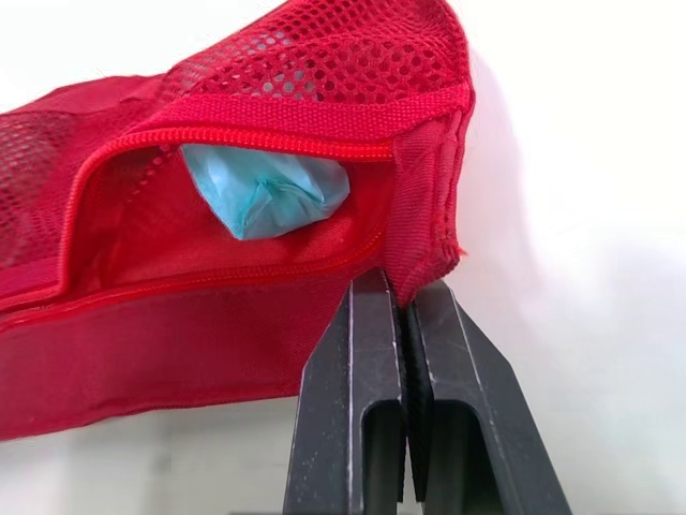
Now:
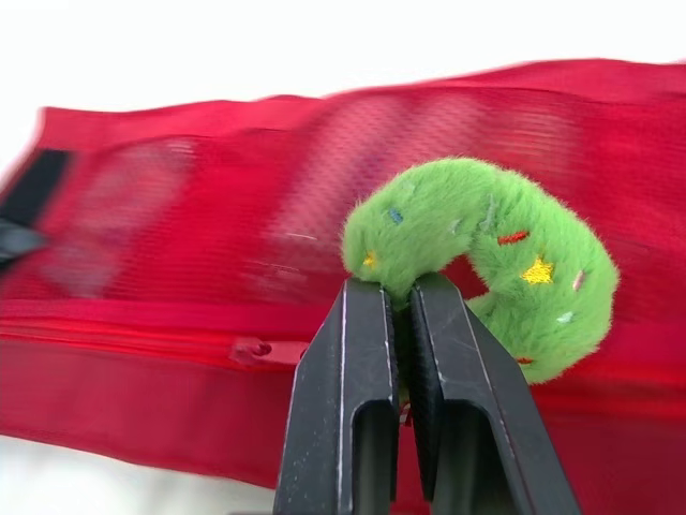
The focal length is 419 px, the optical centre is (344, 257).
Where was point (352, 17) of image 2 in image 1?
[108, 16]
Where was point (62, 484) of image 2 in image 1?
out of view
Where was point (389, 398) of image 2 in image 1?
on the gripper
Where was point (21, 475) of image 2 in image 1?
out of view
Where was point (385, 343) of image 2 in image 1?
on the gripper
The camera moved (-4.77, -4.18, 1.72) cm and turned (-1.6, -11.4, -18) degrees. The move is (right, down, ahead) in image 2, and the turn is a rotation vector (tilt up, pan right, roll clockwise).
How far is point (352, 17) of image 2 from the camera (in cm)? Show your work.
In image 1: (108, 16)
Lens distortion: small
Without the rotation = (108, 16) rotated by (1.6, 11.4, 18) degrees = (284, -28)
Parallax in x = 284 - 352 = -68 px
Pixels from centre = 284 - 344 = -60 px
Depth = (focal length * move right - pixels from centre * move ahead) / parallax = (419 * (-4.77) - (-60) * 1.72) / (-68) = (-1998.63 - (-103.2)) / (-68) = -1895.43 / (-68) = 27.9 cm
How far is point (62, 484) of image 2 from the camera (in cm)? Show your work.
In image 1: out of view, so can't triangulate
Estimated depth ~ 14.0 cm
